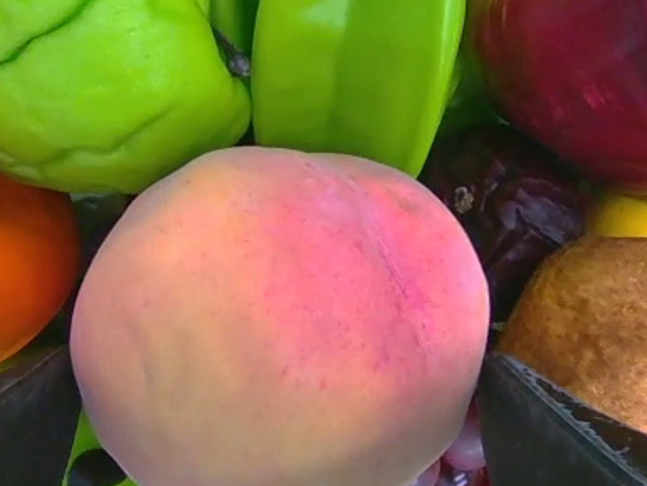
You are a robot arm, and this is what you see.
> Please report how much more distance separates the camera from the spot at (622, 190) than from the spot at (504, 26). Reply in plain English.
3 cm behind.
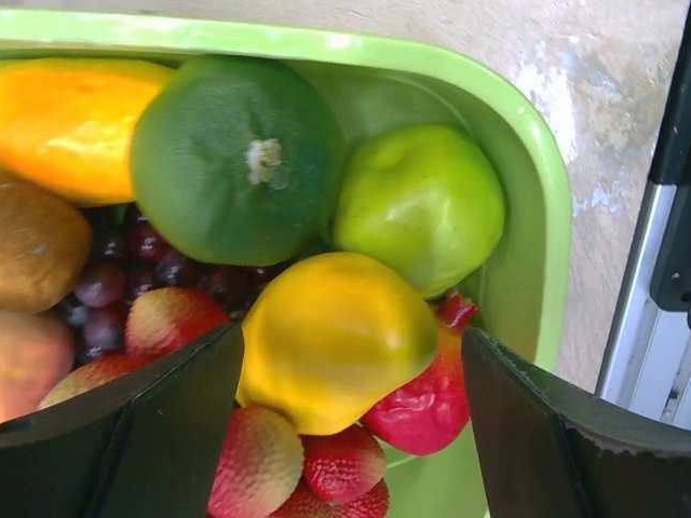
> Please report how much more distance separates the camera from the spot at (403, 168) than from the spot at (190, 196). Reply in plain English.
3 cm behind.
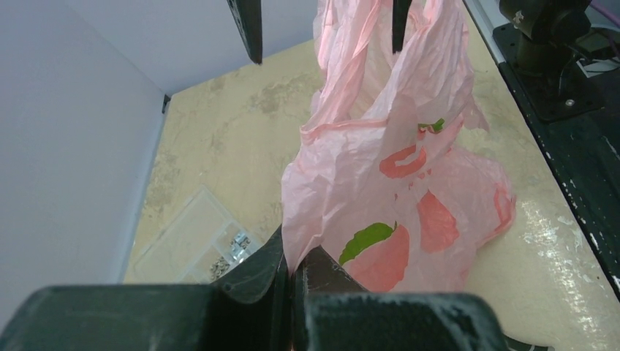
> Please report how much more distance separates the camera from the spot at (101, 185) than from the spot at (36, 121). Reply in plain English.
8 cm behind.
